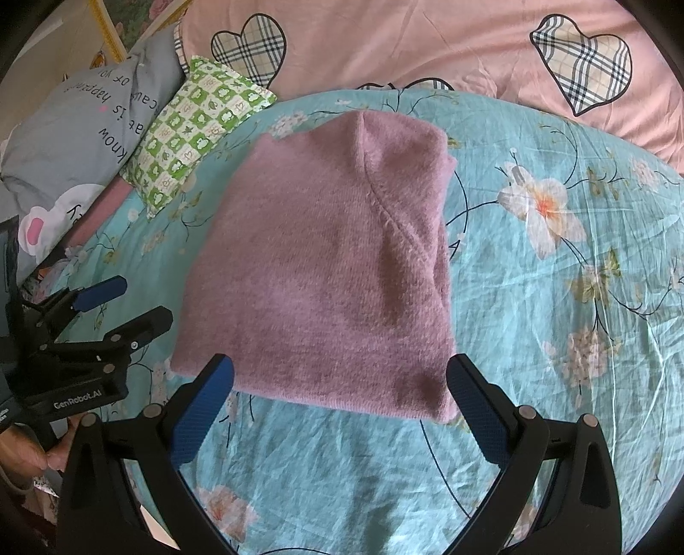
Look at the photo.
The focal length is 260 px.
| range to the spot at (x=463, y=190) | 23.5cm. |
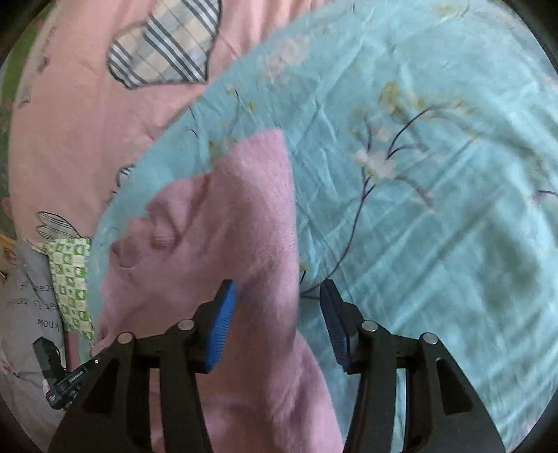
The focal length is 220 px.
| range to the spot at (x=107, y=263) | 34.1cm. |
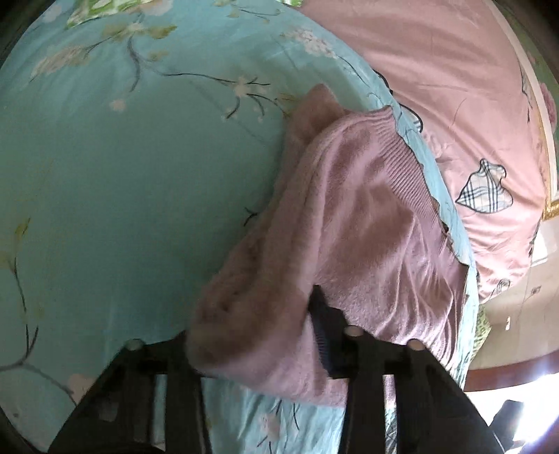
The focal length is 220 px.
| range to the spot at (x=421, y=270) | 20.4cm. |
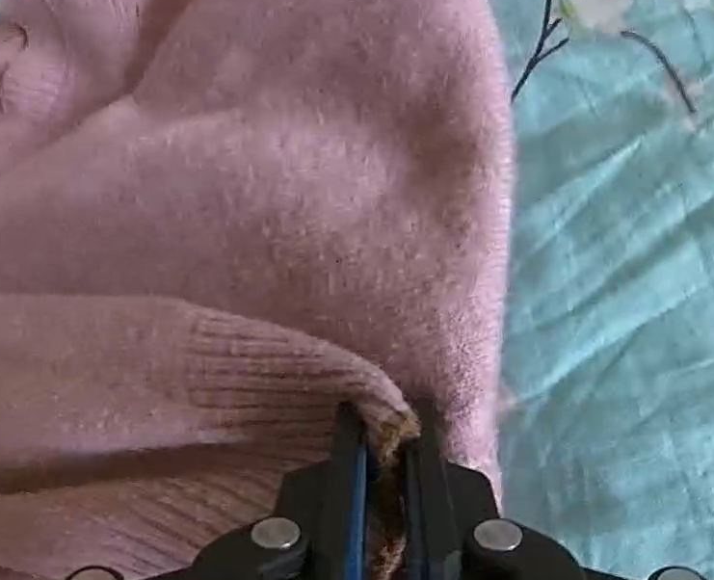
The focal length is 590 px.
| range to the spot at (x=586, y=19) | 12.8cm. |
